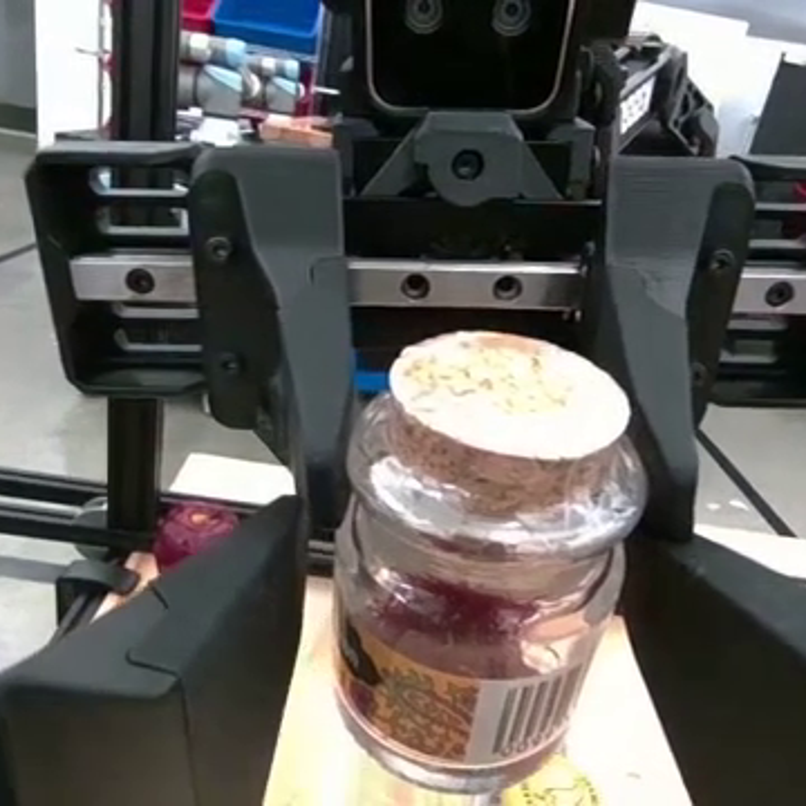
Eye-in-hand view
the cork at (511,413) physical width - 2.8 cm
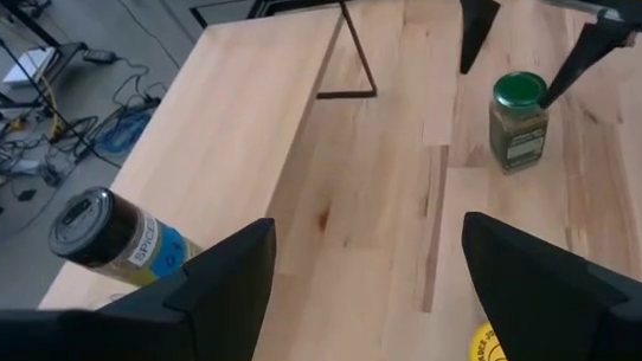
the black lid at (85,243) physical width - 3.8 cm
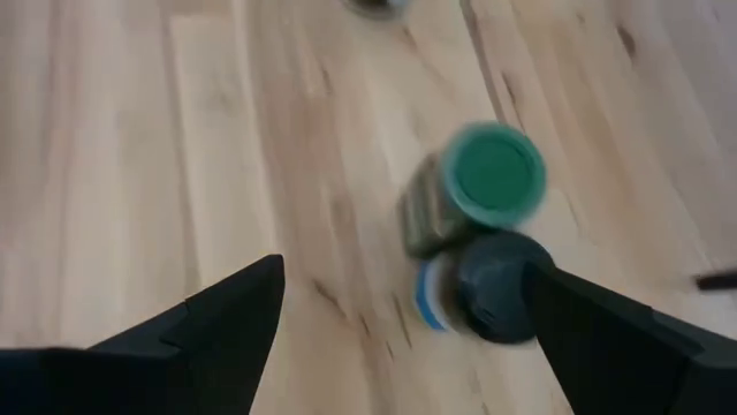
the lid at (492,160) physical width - 4.3 cm
